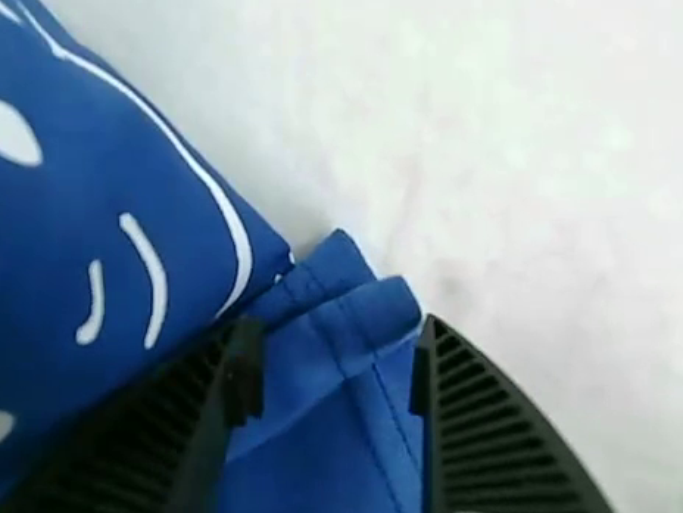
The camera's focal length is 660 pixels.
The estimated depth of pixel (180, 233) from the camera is 116 mm.
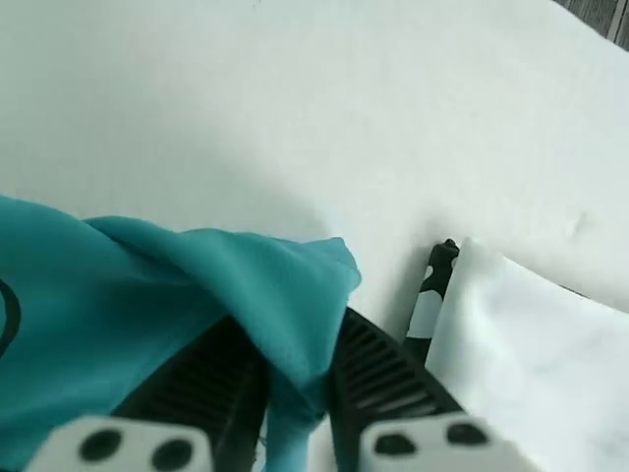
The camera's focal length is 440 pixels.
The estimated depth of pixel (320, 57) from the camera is 210 mm.
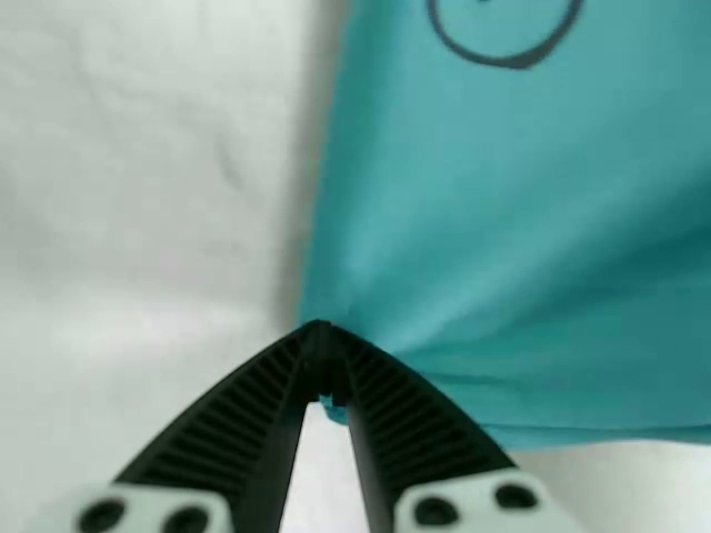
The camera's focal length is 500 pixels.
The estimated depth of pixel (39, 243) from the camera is 123 mm.
